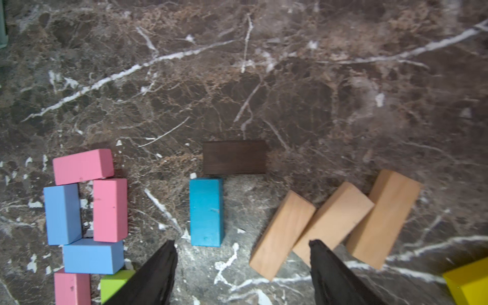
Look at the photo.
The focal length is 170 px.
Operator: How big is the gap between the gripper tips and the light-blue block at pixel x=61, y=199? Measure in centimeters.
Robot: Approximately 21.7 centimeters.
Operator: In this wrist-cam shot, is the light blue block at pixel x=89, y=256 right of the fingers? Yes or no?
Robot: No
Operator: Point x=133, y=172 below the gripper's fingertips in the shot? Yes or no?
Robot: No.
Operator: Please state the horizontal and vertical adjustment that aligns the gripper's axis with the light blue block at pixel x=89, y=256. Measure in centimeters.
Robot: The in-plane displacement from the gripper axis to the light blue block at pixel x=89, y=256 amounts to 16.3 centimeters to the left and 8.5 centimeters down.
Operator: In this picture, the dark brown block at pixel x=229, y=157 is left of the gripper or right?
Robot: Should be left.
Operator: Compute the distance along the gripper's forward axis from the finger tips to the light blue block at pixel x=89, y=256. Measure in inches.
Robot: 2.0 inches ahead.
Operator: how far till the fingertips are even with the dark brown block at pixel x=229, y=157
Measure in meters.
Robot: Approximately 0.079 meters.
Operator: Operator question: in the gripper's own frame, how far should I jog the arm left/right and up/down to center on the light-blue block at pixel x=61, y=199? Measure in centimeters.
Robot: Go 19.8 centimeters to the left and 3.7 centimeters down.
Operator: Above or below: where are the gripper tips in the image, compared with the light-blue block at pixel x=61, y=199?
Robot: The gripper tips appear below the light-blue block at pixel x=61, y=199 in the image.
